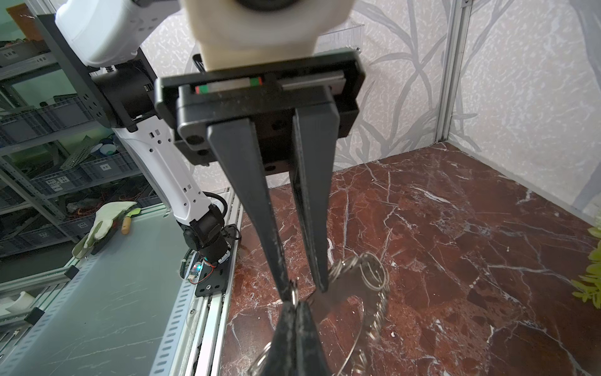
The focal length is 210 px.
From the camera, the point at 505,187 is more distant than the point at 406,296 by 13.3 centimeters.
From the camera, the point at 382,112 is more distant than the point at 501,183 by 20.3 centimeters.
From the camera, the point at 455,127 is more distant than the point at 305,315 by 62.5 centimeters.
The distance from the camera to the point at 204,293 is 45.8 centimeters.
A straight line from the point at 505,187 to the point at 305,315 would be 65.9 centimeters long.
